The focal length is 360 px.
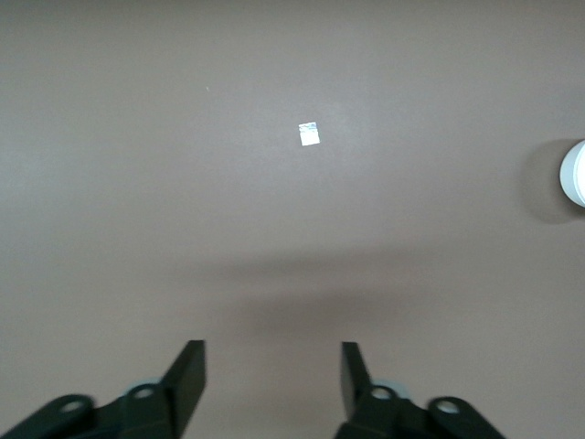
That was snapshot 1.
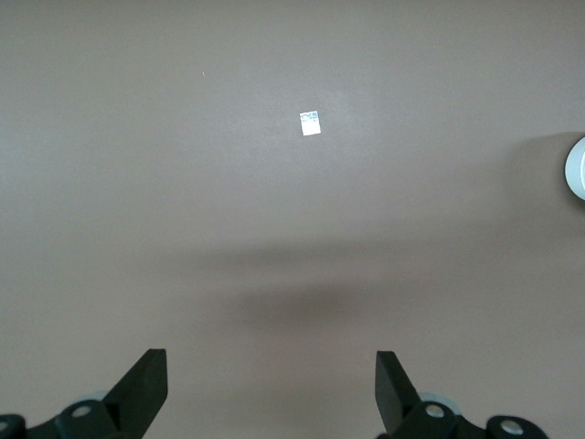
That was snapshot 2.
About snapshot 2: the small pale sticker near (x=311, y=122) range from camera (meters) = 0.488
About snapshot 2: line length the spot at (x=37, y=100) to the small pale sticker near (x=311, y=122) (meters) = 0.383
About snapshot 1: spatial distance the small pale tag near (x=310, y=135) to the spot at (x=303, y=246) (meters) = 0.163
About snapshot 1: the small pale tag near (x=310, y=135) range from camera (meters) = 0.511
